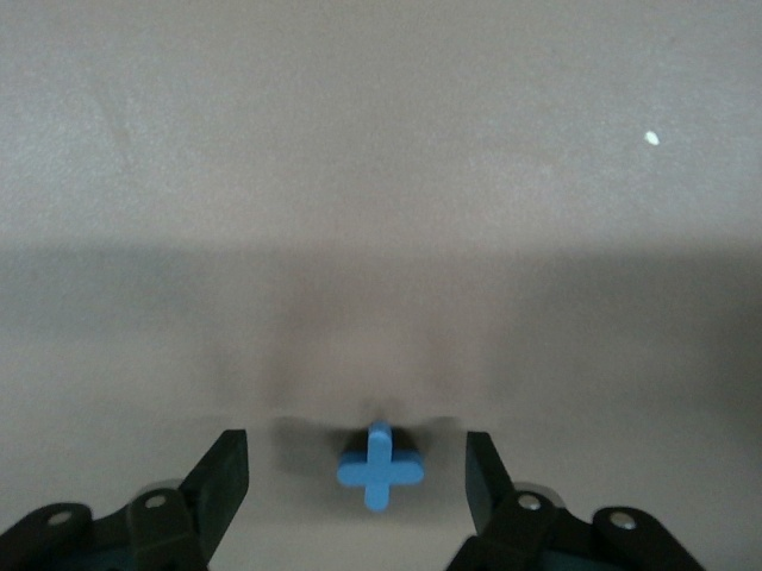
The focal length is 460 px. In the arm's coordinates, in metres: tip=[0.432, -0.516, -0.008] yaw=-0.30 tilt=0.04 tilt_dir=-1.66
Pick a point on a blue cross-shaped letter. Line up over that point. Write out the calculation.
Blue cross-shaped letter: pixel (379, 468)
Spot straight below the gripper: (355, 464)
Error right in the picture ≈ 0.009 m
Error up in the picture ≈ -0.001 m
Picture right, in the arm's axes = (cos(yaw), sin(yaw)) = (cos(-0.30), sin(-0.30)) = (0.955, -0.296)
Picture up, in the arm's axes = (-sin(yaw), cos(yaw)) = (0.296, 0.955)
Move = error right * picture right + error up * picture up = 0.009 * (0.955, -0.296) + (-0.001) * (0.296, 0.955) = (0.008, -0.004) m
New position = tip + move = (0.432, -0.516) + (0.008, -0.004) = (0.440, -0.520) m
Distance to move = sqrt(0.008^2 + (-0.004)^2) = 0.009 m
Lined up before moving (within 0.02 m)? 0.009 < 0.02, so yes
